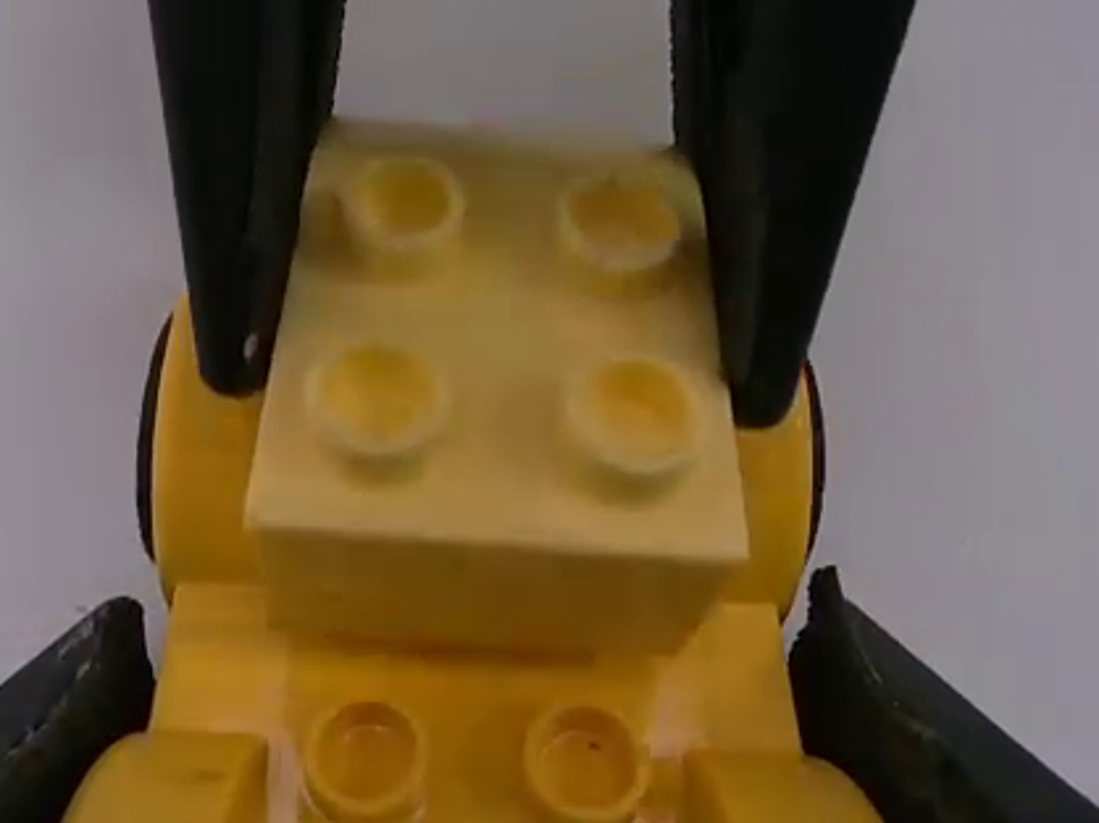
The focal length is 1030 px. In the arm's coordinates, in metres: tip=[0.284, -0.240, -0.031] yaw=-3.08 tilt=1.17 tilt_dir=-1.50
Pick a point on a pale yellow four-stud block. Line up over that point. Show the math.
Pale yellow four-stud block: pixel (492, 343)
Spot straight below the gripper: (453, 663)
Gap right in the picture ≈ 0.005 m
Gap up in the picture ≈ 0.012 m
Picture right, in the arm's axes = (cos(yaw), sin(yaw)) = (cos(-3.08), sin(-3.08)) = (-0.998, -0.062)
Picture up, in the arm's axes = (-sin(yaw), cos(yaw)) = (0.062, -0.998)
Move = gap right × picture right + gap up × picture up = 0.005 × (-0.998, -0.062) + 0.012 × (0.062, -0.998) = (-0.004, -0.012) m
Goal = tip + move = (0.284, -0.240) + (-0.004, -0.012) = (0.280, -0.252) m
Length of the move = √((-0.004)² + (-0.012)²) = 0.013 m
Lined up already (within 0.02 m)? 0.013 < 0.02, so yes
